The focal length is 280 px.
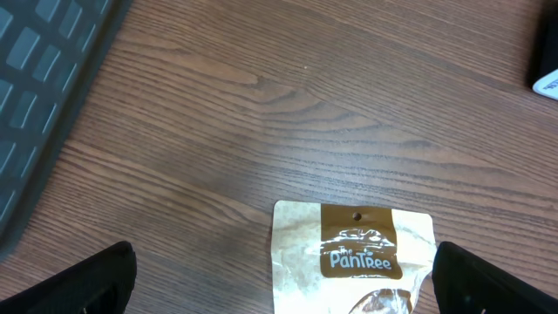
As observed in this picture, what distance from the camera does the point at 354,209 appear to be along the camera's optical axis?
0.270m

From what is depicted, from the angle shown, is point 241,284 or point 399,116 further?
point 399,116

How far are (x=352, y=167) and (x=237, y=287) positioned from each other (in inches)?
6.16

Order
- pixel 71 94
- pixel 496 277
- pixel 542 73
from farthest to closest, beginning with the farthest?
pixel 542 73
pixel 71 94
pixel 496 277

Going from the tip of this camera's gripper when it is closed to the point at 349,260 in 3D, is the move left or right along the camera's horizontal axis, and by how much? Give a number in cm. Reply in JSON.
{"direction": "right", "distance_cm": 6.1}

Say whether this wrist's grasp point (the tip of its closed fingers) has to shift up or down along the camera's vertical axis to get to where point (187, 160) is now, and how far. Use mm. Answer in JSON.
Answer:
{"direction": "up", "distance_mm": 31}

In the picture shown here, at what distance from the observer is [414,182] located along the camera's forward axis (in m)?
0.281

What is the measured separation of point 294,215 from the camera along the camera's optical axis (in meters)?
0.264

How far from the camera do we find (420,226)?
0.891 feet

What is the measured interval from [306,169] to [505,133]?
0.213 metres

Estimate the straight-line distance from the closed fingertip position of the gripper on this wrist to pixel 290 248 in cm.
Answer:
16.1

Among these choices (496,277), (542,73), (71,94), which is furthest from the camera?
(542,73)

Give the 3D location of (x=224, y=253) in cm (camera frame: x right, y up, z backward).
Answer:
(-5.1, -8.9, -26.2)

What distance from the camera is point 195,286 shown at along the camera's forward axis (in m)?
0.257

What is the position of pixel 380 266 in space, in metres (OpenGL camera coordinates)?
(0.086, -0.093, -0.241)

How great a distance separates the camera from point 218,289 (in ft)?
0.846

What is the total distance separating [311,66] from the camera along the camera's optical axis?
0.288m

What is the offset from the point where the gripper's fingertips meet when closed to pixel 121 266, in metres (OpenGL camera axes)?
(-0.048, 0.000, 0.008)

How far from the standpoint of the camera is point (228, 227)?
26.5cm

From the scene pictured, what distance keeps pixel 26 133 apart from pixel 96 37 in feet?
0.323

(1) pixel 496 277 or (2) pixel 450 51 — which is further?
(2) pixel 450 51

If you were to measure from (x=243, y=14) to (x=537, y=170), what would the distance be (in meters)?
0.344

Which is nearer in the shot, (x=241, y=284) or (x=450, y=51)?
(x=241, y=284)

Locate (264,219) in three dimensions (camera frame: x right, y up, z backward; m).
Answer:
(-0.014, -0.058, -0.268)

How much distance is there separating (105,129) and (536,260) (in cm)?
44.2

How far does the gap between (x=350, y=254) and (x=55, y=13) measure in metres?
0.285

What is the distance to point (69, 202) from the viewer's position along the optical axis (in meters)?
0.259
